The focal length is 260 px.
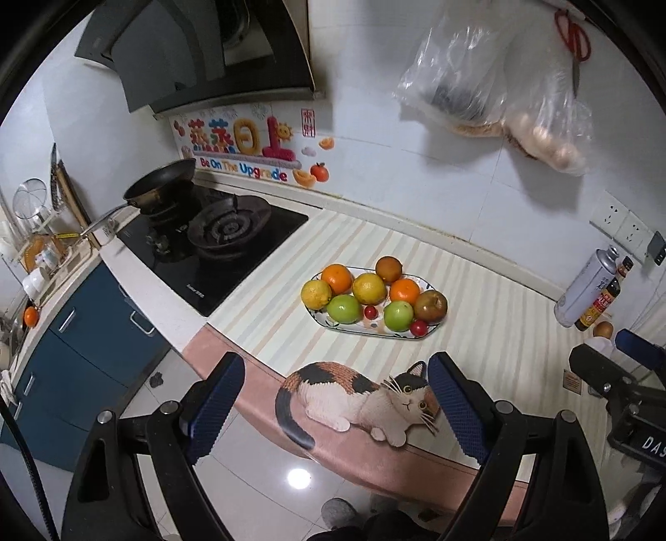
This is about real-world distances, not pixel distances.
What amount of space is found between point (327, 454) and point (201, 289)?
1.487 ft

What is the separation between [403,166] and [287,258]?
360 mm

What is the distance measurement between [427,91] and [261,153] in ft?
1.94

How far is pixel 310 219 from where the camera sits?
0.72 m

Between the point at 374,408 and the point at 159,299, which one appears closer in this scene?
the point at 374,408

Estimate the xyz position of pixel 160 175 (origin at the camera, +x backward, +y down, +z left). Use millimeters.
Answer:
(-799, -441, 714)

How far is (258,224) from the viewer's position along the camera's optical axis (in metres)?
0.64

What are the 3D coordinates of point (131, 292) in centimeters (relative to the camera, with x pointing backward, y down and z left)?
(-55.5, 2.7, 57.4)

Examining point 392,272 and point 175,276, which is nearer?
point 392,272

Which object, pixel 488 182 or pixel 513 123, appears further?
pixel 488 182

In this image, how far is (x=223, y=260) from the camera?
0.61m

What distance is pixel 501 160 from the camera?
0.40 metres

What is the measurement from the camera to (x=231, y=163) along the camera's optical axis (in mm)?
834

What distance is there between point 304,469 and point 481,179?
1.23 metres

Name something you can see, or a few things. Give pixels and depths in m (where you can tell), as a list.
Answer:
- oval patterned plate (366, 331): 0.465 m
- pan (160, 183)
- gas hob (216, 246): 0.572 m

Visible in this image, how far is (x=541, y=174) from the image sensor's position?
0.36 metres

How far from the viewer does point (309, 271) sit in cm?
59.0

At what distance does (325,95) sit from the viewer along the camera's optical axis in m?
0.50
